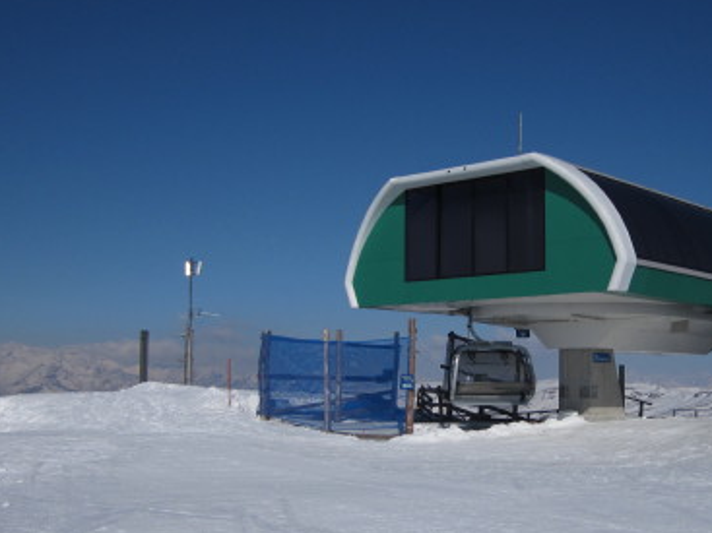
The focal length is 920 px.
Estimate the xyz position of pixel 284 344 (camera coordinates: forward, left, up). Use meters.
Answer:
(21.28, 1.61, -1.77)

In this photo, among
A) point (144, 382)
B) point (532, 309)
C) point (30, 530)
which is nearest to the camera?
point (30, 530)

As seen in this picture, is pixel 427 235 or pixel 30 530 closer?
pixel 30 530

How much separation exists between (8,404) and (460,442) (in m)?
12.7

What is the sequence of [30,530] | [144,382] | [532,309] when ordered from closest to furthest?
[30,530], [532,309], [144,382]

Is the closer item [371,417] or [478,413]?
[371,417]

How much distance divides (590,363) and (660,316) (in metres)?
2.06

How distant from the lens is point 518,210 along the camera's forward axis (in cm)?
1889

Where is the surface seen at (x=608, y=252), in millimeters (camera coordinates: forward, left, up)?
(17161, -4766, 271)

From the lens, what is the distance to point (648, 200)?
19.4 meters

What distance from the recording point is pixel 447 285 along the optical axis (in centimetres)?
2014

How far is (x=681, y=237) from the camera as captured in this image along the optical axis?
19.2m

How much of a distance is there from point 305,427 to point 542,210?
7117 mm

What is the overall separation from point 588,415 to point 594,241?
6114mm

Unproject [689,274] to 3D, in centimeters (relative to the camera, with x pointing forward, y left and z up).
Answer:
(1884, -700, -14)

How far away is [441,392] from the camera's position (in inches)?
941

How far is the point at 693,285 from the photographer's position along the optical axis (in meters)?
19.1

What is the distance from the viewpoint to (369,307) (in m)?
22.1

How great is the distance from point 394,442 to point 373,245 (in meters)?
5.92

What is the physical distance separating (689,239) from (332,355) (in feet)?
26.8

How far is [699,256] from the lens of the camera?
19.4m

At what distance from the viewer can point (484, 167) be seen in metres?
19.0

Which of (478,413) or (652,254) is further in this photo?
(478,413)
